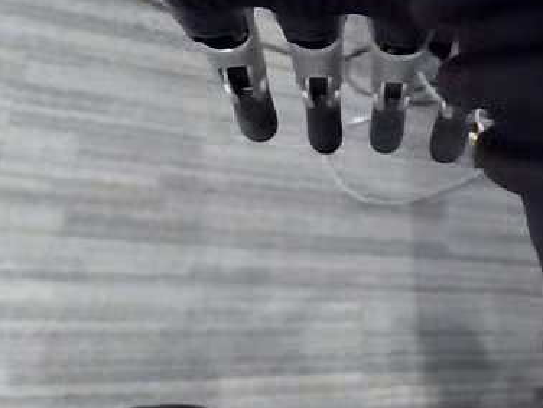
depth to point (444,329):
64 centimeters
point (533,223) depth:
6 centimeters
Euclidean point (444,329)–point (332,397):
21 centimeters
